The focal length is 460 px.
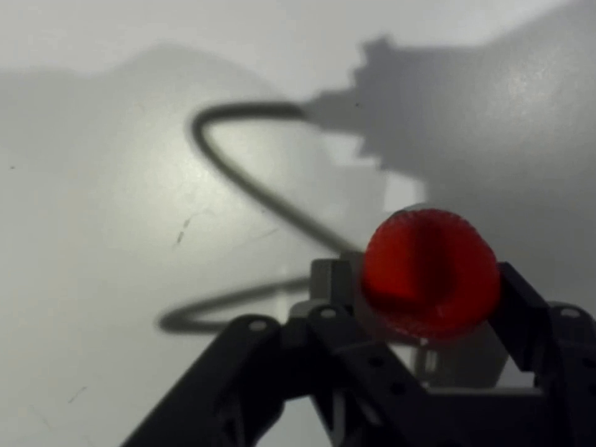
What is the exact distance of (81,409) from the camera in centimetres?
19.7

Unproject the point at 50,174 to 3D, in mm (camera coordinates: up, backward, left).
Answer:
(18, -180, 92)

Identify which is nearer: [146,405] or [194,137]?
[194,137]

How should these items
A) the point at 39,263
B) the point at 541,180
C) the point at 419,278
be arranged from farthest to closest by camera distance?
1. the point at 39,263
2. the point at 541,180
3. the point at 419,278

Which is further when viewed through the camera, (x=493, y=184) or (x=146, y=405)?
(x=146, y=405)

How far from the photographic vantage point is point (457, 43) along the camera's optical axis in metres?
0.157

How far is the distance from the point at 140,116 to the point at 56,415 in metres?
0.129

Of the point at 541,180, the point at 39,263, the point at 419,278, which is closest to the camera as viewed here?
the point at 419,278

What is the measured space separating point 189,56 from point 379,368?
12.9 centimetres

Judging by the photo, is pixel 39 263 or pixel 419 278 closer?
pixel 419 278

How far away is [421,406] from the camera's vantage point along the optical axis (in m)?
0.080

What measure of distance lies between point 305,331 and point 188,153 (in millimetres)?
86

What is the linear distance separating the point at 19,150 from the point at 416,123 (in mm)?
148

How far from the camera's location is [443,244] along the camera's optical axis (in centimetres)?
14.2

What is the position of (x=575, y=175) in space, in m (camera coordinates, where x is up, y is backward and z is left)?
(0.018, -0.161, -0.103)

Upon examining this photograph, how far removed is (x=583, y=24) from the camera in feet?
0.499

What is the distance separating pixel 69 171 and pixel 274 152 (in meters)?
0.078

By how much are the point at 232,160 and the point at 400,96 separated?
0.216ft

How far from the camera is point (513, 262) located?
16.9 centimetres

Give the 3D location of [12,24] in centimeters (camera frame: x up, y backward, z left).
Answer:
(7.1, -17.2, 10.1)

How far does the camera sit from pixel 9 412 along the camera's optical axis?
7.87 inches

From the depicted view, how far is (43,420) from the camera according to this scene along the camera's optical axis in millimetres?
199

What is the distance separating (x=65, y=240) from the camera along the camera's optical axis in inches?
7.27
